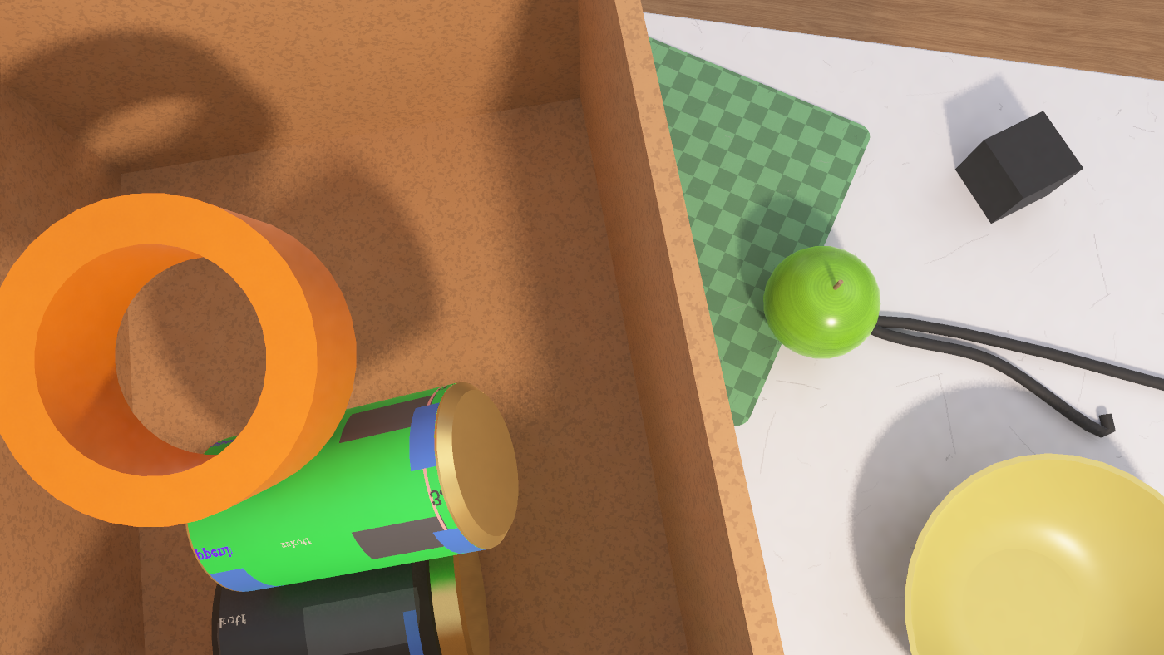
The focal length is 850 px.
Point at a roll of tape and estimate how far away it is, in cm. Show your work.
Position in the image: (77, 378)
Edges: (178, 195), (178, 524)
Size in the image = 524 - 195 = 329 px
Physical size ≈ 10.7 cm
Depth = focal length × physical size / size in the image = 850 × 10.7 / 329 = 27.6 cm
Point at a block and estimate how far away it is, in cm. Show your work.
Position in the image: (1018, 167)
Edges: (996, 133), (1039, 199)
Size in the image = √((1039 - 996)² + (199 - 133)²) = 79 px
Physical size ≈ 4.3 cm
Depth = focal length × physical size / size in the image = 850 × 4.3 / 79 = 46.3 cm
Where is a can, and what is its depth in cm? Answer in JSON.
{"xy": [373, 495], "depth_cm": 31.4}
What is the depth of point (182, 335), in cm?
49.3
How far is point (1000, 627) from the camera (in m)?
0.451
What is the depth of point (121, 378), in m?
0.477
